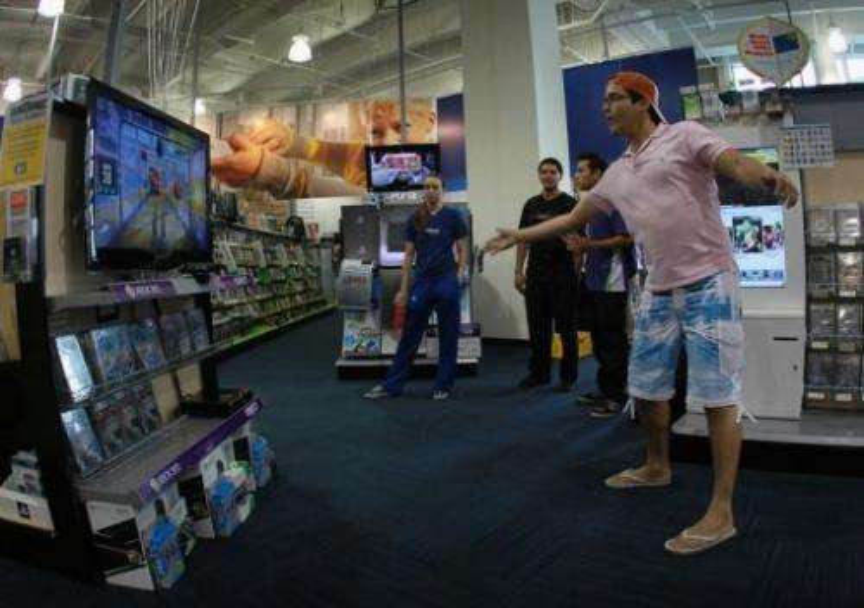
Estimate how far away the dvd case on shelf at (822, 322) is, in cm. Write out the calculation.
Opposite edges: (821, 303), (821, 337)
True size ≈ 16.0 cm
Size in pixels = 337 - 303 = 34 px
Focal length ≈ 660 px
Distance = focal length * true size / size in pixels = 660 * 16.0 / 34 = 310.6 cm
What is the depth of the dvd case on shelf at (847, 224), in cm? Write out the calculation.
Opposite edges: (849, 203), (851, 245)
True size ≈ 19.4 cm
Size in pixels = sqrt((851 - 849)^2 + (245 - 203)^2) = 42 px
Distance = focal length * true size / size in pixels = 660 * 19.4 / 42 = 304.9 cm
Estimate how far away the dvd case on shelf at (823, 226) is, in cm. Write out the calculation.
Opposite edges: (821, 206), (821, 246)
True size ≈ 18.7 cm
Size in pixels = 246 - 206 = 40 px
Distance = focal length * true size / size in pixels = 660 * 18.7 / 40 = 308.6 cm
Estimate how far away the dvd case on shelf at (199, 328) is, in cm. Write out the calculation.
Opposite edges: (194, 304), (201, 351)
True size ≈ 20.7 cm
Size in pixels = sqrt((201 - 194)^2 + (351 - 304)^2) = 48 px
Distance = focal length * true size / size in pixels = 660 * 20.7 / 48 = 284.6 cm
